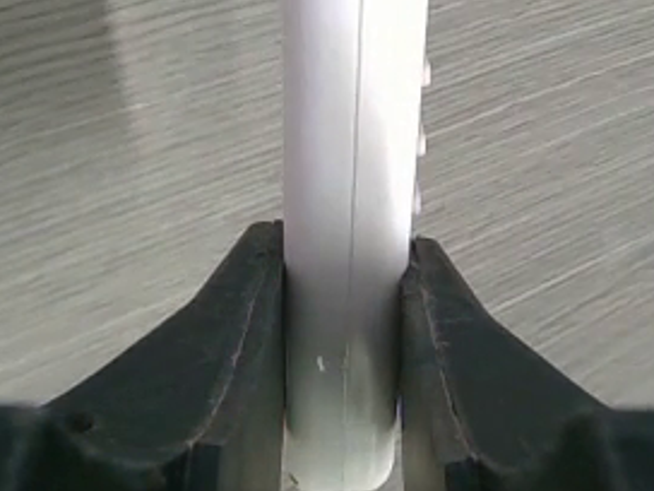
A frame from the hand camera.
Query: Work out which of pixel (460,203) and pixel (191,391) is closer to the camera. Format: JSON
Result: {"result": "pixel (191,391)"}
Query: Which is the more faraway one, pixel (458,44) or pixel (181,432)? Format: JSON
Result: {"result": "pixel (458,44)"}
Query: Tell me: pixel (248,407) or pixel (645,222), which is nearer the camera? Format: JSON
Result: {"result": "pixel (248,407)"}
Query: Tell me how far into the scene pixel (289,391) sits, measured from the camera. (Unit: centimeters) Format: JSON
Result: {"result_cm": 13}
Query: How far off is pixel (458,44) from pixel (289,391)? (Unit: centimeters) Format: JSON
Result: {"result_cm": 17}
